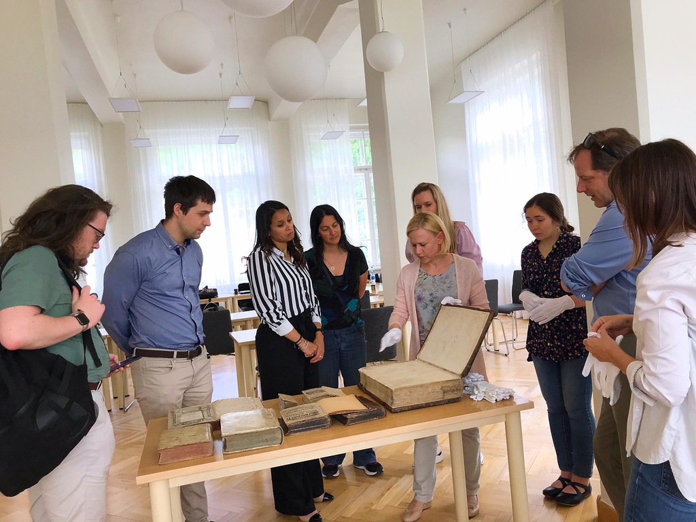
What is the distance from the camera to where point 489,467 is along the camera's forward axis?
3121 mm

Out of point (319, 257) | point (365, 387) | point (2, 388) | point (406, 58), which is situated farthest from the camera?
point (406, 58)

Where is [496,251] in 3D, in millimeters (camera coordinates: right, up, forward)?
(2472, 153, 9008)

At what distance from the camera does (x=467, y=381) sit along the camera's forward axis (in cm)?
193

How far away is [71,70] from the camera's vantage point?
644 cm

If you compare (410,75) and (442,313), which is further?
(410,75)

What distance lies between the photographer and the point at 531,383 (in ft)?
16.2

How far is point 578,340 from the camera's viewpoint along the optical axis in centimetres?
249

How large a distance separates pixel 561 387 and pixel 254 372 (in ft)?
8.21

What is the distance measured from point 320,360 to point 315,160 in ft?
27.0

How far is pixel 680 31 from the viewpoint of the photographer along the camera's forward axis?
2.26 meters

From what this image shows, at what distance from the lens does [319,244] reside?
3.19m

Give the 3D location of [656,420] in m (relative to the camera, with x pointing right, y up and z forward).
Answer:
(0.73, -0.38, 1.28)

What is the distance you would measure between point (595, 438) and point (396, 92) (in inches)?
134

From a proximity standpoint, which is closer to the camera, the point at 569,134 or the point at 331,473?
the point at 331,473

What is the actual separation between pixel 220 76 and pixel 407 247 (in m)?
6.91

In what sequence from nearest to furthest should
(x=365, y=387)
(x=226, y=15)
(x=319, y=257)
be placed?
1. (x=365, y=387)
2. (x=319, y=257)
3. (x=226, y=15)

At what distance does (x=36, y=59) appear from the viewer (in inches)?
127

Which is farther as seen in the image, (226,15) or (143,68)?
(143,68)

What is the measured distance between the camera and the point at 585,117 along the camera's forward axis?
2.42 m

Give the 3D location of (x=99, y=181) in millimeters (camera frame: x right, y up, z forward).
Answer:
(-4443, 1416, 9680)

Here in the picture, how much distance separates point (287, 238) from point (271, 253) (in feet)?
0.37

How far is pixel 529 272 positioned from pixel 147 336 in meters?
1.86
